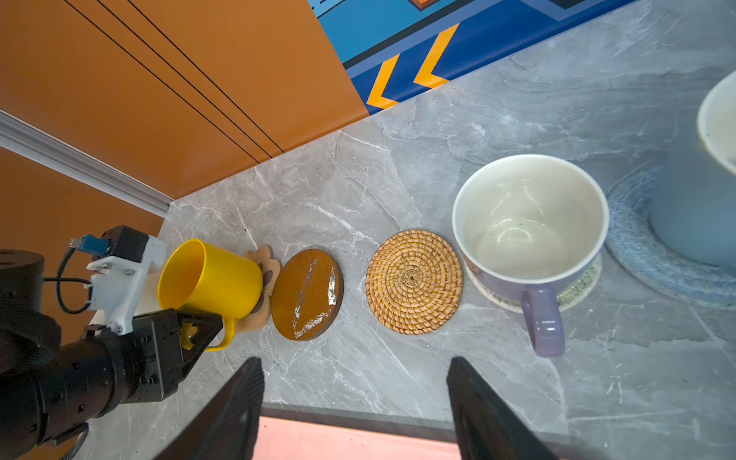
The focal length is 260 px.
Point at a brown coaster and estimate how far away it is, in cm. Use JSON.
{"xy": [415, 272], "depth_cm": 27.9}
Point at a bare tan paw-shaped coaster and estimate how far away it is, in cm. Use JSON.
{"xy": [254, 321], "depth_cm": 35.9}
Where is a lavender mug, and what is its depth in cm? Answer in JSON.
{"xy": [550, 235], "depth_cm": 22.5}
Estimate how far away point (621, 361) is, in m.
0.18
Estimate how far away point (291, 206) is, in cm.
43.3
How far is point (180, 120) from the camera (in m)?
0.49
